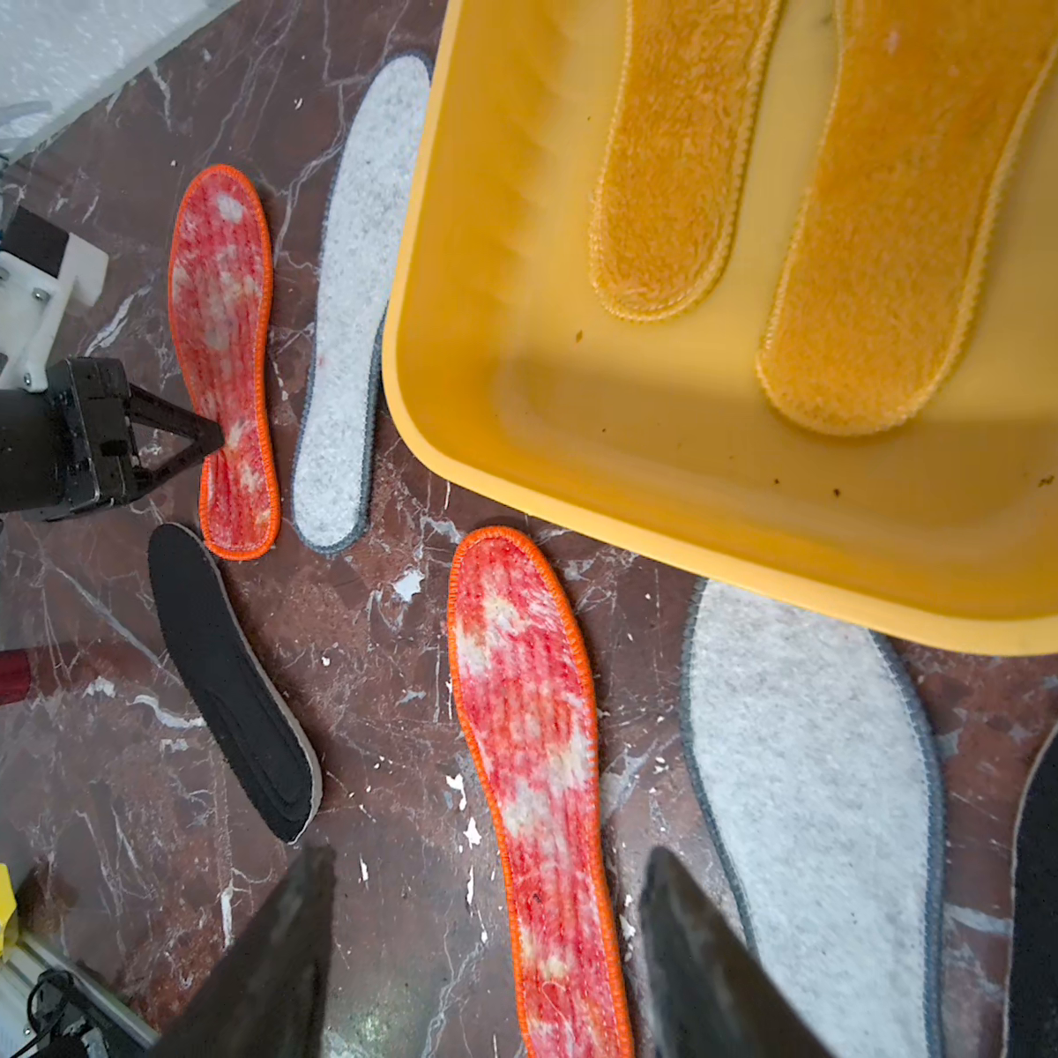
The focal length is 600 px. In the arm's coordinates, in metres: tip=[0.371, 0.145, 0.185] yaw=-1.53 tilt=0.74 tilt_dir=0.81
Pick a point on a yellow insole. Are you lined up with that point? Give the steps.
Yellow insole: at (943, 63)
Where the gripper would land if lowered vertically: (712, 686)
Offset right in the image ≈ 0.077 m
Offset up in the image ≈ 0.197 m
Image right, in the arm's axes = (cos(yaw), sin(yaw)) = (cos(-1.53), sin(-1.53)) = (0.041, -0.999)
Image up, in the arm's axes = (-sin(yaw), cos(yaw)) = (0.999, 0.041)
Move = offset right × image right + offset up × image up = 0.077 × (0.041, -0.999) + 0.197 × (0.999, 0.041) = (0.200, -0.069) m
New position = tip + move = (0.371, 0.145) + (0.200, -0.069) = (0.571, 0.076) m
Length of the move = √(0.200² + (-0.069)²) = 0.212 m
Lined up (within 0.02 m)? 0.212 ≥ 0.02, so no
